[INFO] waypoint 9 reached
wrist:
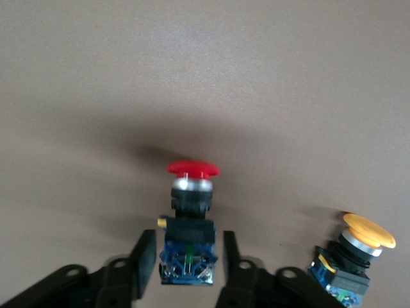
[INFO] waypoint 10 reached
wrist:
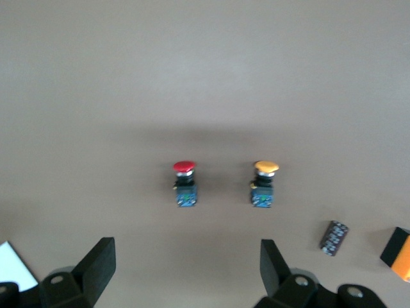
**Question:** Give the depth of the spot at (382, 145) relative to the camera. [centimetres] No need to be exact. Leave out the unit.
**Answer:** 45

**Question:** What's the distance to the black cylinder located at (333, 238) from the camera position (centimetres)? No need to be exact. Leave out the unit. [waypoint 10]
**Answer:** 47

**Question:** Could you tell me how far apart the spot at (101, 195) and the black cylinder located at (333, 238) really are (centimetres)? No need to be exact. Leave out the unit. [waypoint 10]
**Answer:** 45

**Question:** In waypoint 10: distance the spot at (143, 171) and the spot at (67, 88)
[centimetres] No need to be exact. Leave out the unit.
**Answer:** 19

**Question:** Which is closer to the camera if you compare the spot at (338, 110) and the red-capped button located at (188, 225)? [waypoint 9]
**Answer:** red-capped button located at (188, 225)

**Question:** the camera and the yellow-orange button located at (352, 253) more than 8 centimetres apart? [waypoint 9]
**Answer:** yes

